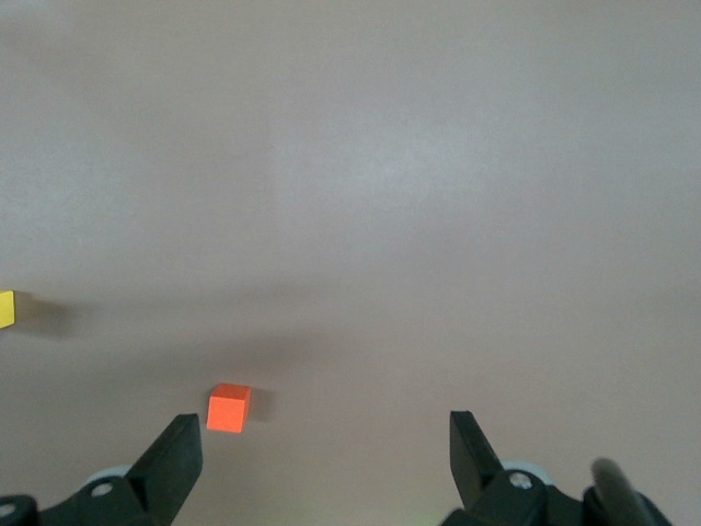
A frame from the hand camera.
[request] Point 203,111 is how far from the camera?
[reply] 596 mm
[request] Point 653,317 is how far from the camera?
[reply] 659 mm
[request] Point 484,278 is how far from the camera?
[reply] 640 mm
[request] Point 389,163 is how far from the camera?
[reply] 616 mm
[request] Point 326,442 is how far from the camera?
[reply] 660 mm
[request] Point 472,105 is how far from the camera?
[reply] 610 mm
